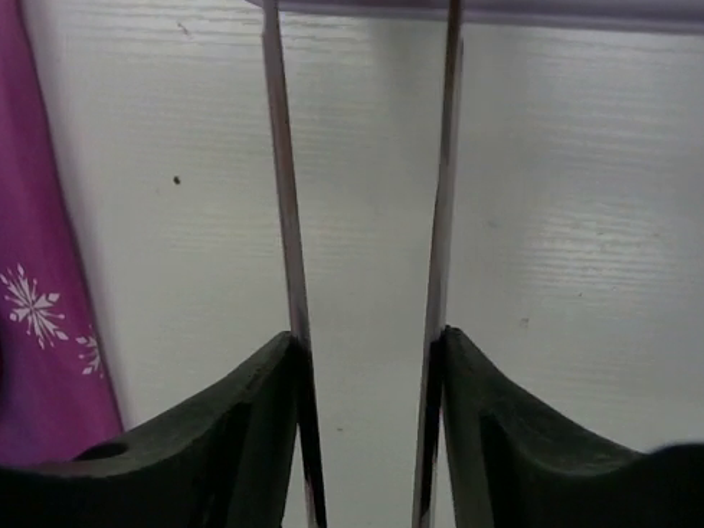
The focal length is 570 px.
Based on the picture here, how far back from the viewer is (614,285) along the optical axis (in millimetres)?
217

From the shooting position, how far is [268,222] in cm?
24.0

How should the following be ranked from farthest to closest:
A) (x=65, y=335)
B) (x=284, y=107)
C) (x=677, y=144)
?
(x=65, y=335) → (x=284, y=107) → (x=677, y=144)

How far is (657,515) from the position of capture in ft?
0.098

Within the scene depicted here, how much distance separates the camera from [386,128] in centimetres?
21.5

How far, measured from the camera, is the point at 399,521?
0.948 ft

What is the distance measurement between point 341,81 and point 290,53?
0.85 inches

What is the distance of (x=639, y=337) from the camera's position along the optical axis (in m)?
0.222

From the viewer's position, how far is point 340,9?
201 millimetres

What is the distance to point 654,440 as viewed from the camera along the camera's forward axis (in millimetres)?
238

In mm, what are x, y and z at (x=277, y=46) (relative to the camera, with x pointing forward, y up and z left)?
(212, 80, 27)

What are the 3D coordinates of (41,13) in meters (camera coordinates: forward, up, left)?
(0.228, 0.098, 0.121)

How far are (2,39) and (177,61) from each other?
0.217ft

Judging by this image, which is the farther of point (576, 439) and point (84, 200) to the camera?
point (84, 200)

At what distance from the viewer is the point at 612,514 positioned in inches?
1.19

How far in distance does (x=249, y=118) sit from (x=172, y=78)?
0.112 feet

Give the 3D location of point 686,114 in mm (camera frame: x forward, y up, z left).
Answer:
(188, 52, -116)

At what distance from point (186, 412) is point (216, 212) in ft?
0.530

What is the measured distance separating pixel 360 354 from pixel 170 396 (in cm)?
10.4

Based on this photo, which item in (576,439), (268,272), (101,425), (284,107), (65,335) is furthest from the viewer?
(101,425)

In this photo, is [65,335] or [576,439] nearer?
[576,439]

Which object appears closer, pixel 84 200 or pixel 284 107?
pixel 284 107

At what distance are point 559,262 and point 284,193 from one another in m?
0.113
